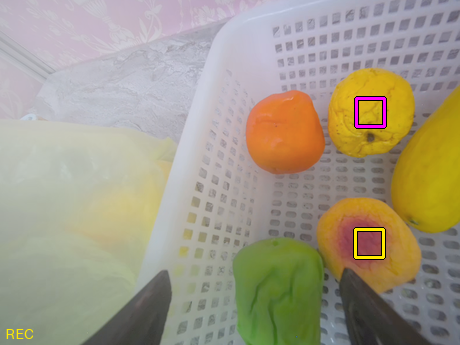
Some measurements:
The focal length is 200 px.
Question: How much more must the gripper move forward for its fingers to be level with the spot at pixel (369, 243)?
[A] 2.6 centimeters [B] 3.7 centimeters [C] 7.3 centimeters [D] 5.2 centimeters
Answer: [A] 2.6 centimeters

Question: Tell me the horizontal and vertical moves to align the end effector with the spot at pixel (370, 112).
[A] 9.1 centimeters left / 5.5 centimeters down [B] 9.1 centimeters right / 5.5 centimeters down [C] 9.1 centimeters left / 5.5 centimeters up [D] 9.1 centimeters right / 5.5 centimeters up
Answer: [D] 9.1 centimeters right / 5.5 centimeters up

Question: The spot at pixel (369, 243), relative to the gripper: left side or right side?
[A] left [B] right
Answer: [B] right

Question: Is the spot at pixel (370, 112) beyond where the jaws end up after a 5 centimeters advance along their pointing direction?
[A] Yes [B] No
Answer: [A] Yes

